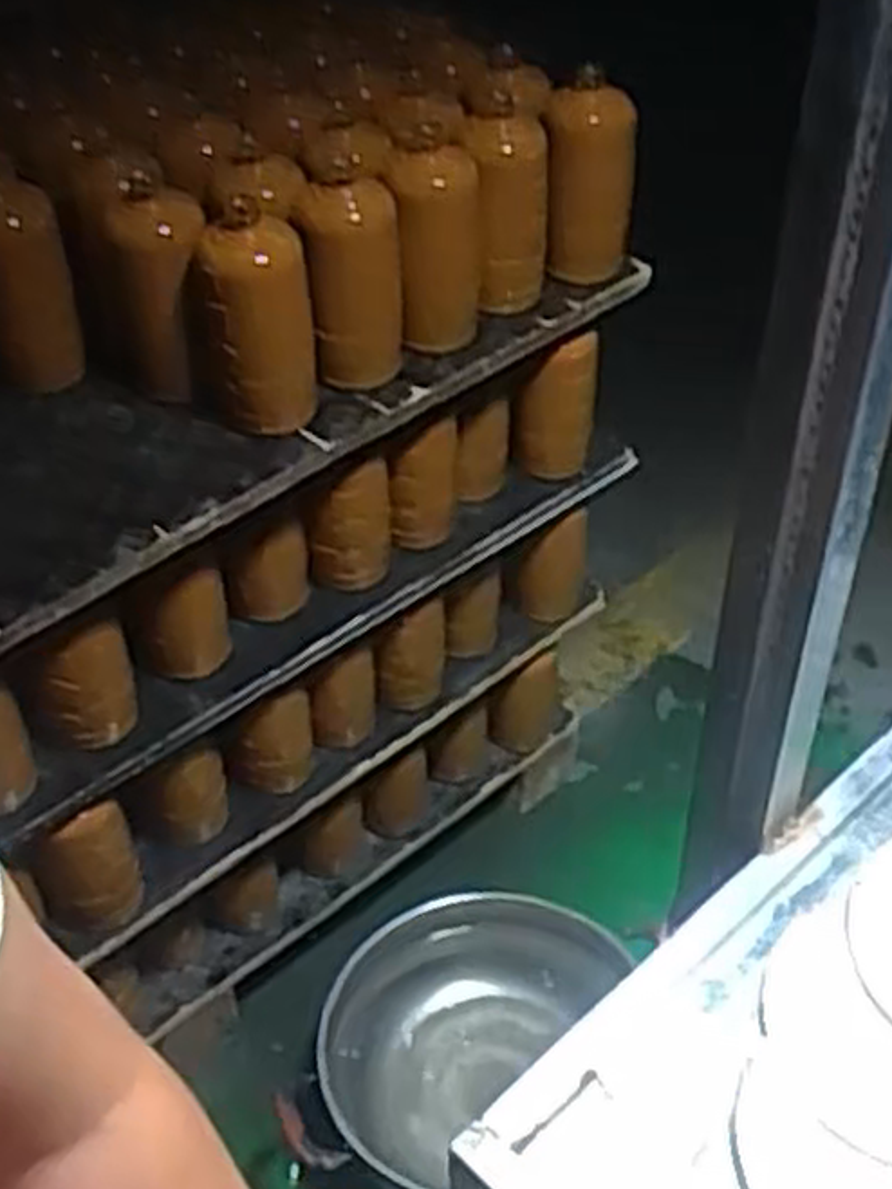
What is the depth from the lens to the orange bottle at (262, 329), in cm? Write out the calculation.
Edges: (237, 192), (277, 435)
Real span across the view ≈ 19.5 cm
Span in the image = √((277 - 237)² + (435 - 192)²) = 246 px
Focal length ≈ 1340 px
Distance = focal length × real span / span in the image = 1340 × 19.5 / 246 = 106.2 cm
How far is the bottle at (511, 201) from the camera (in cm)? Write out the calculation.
Edges: (504, 114), (511, 316)
Real span across the view ≈ 17.4 cm
Span in the image = √((511 - 504)² + (316 - 114)²) = 202 px
Distance = focal length × real span / span in the image = 1340 × 17.4 / 202 = 115.4 cm
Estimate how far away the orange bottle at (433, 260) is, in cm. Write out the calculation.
Edges: (419, 143), (443, 354)
Real span across the view ≈ 17.9 cm
Span in the image = √((443 - 419)² + (354 - 143)²) = 212 px
Distance = focal length × real span / span in the image = 1340 × 17.9 / 212 = 113.1 cm
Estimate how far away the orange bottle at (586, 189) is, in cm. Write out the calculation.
Edges: (590, 64), (590, 287)
Real span across the view ≈ 20.0 cm
Span in the image = 287 - 64 = 223 px
Distance = focal length × real span / span in the image = 1340 × 20.0 / 223 = 120.2 cm
